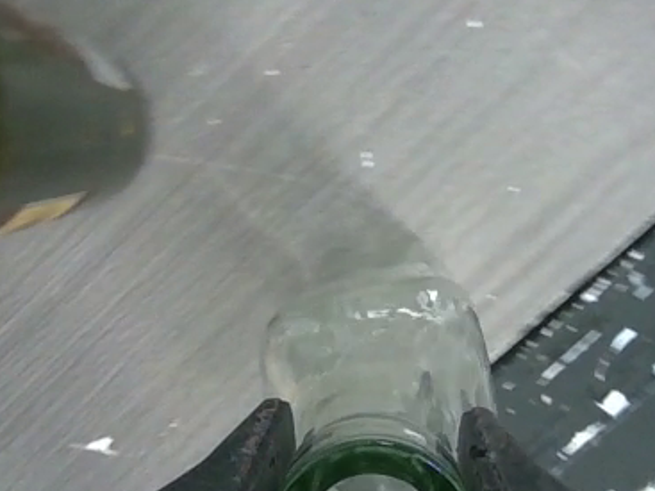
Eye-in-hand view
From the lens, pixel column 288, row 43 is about 36 cm away.
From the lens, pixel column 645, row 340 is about 38 cm away.
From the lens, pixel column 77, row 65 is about 26 cm away.
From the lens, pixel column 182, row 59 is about 36 cm away.
